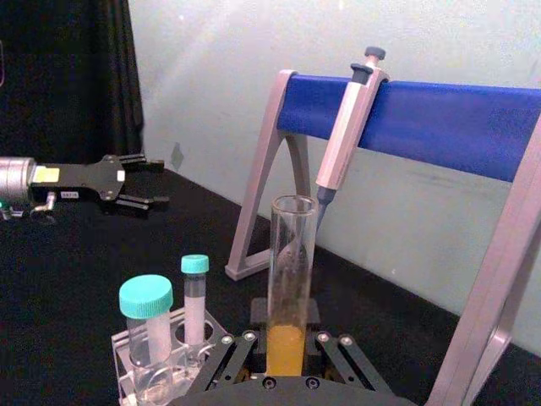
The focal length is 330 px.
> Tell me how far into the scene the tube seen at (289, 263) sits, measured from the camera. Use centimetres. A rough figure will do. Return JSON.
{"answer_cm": 12}
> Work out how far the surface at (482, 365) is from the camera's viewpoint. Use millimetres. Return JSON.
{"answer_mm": 321}
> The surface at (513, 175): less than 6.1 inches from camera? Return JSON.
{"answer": false}
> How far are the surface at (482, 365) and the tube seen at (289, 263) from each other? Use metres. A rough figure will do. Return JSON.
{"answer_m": 0.31}
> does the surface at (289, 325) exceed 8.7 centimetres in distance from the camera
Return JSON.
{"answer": true}
